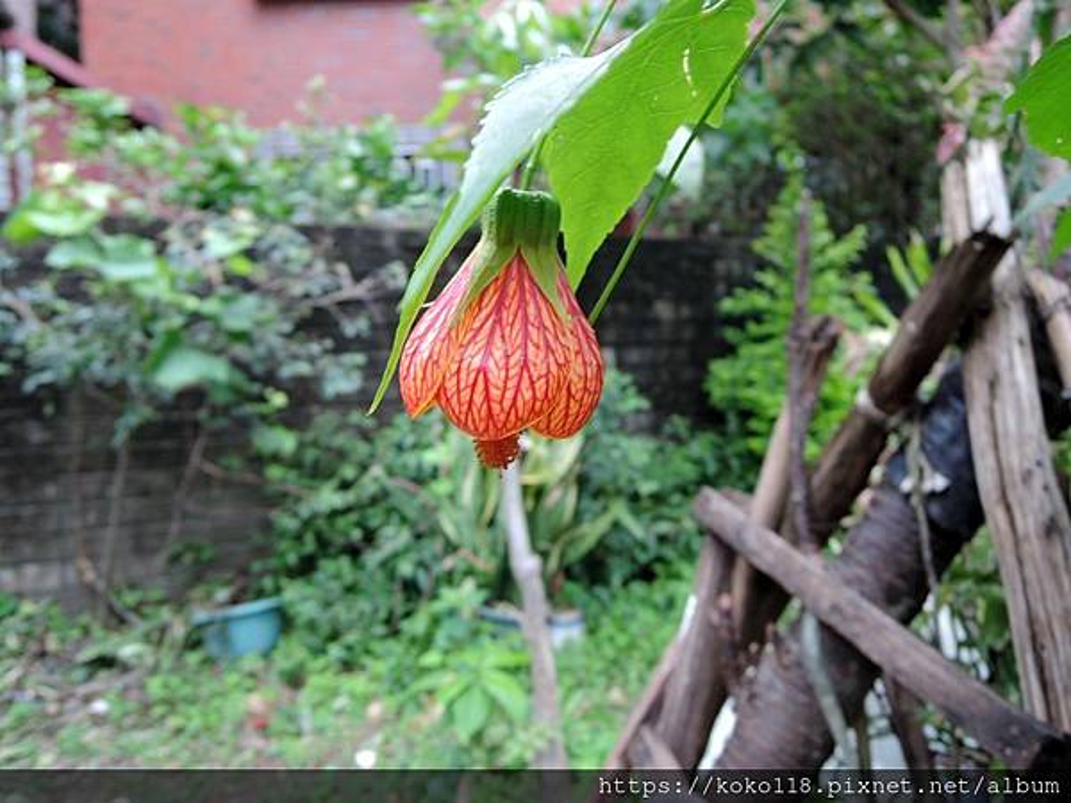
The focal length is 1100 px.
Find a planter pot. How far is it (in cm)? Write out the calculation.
Position in the image: (554, 621)
Opposite edges: (479, 612), (582, 630)
Size in the image = √((582 − 479)² + (630 − 612)²) = 105 px
Real size ≈ 29.5 cm
Distance from the camera = focal length × real size / size in the image = 1100 × 29.5 / 105 = 309.0 cm
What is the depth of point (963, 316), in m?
1.36
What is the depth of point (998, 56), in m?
1.49
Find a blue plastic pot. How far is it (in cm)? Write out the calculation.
Position in the image: (241, 629)
Opposite edges: (202, 637), (281, 620)
Size in the image = √((281 − 202)² + (637 − 620)²) = 81 px
Real size ≈ 22.1 cm
Distance from the camera = focal length × real size / size in the image = 1100 × 22.1 / 81 = 300.1 cm
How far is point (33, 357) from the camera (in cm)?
276.3
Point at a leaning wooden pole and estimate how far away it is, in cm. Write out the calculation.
Position in the image: (859, 441)
Opposite edges: (613, 768), (993, 238)
Size in the image = √((993 − 613)² + (768 − 238)²) = 652 px
Real size ≈ 84.9 cm
Distance from the camera = focal length × real size / size in the image = 1100 × 84.9 / 652 = 143.2 cm
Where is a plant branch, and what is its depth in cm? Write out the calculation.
Position in the image: (534, 618)
Opposite edges: (509, 468), (556, 768)
Size in the image = √((556 − 509)² + (768 − 468)²) = 304 px
Real size ≈ 63.8 cm
Distance from the camera = focal length × real size / size in the image = 1100 × 63.8 / 304 = 230.9 cm
